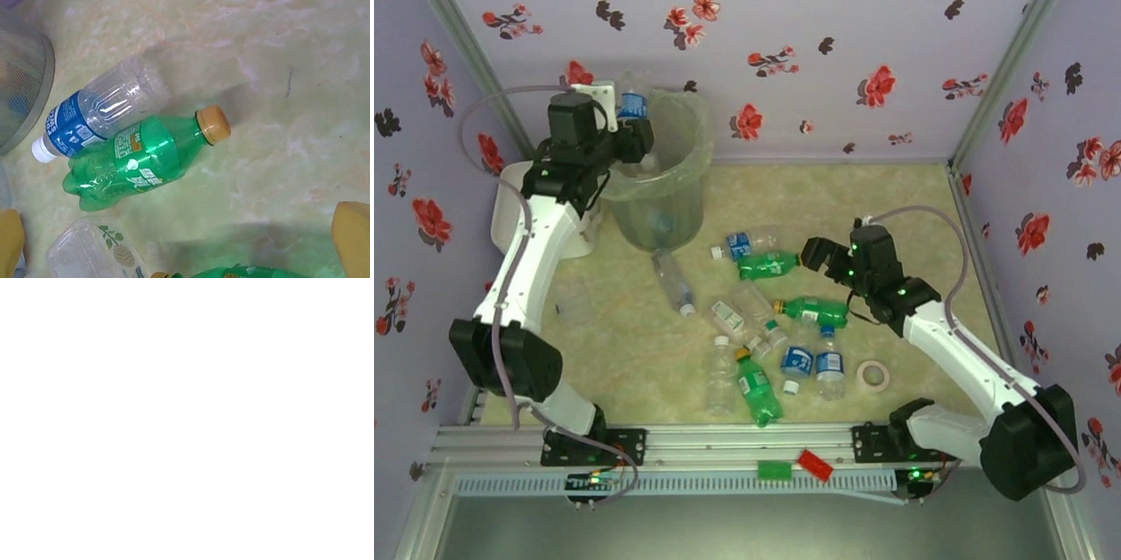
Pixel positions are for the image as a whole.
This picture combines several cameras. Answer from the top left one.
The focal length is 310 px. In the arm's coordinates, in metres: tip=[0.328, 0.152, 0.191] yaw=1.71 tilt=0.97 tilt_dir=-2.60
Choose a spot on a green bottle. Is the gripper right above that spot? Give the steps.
Green bottle: pixel (140, 163)
Where the gripper would land: (295, 230)
Error right in the picture: about -0.100 m
Error up in the picture: about 0.053 m
Picture right, in the arm's axes = (cos(yaw), sin(yaw)) = (cos(1.71), sin(1.71)) = (-0.139, 0.990)
Picture up, in the arm's axes = (-sin(yaw), cos(yaw)) = (-0.990, -0.139)
Move = error right * picture right + error up * picture up = -0.100 * (-0.139, 0.990) + 0.053 * (-0.990, -0.139) = (-0.039, -0.106) m
Goal = tip + move = (0.328, 0.152) + (-0.039, -0.106) = (0.289, 0.046) m
Distance to move = sqrt((-0.039)^2 + (-0.106)^2) = 0.113 m
Lined up (within 0.02 m)? 0.113 >= 0.02, so no
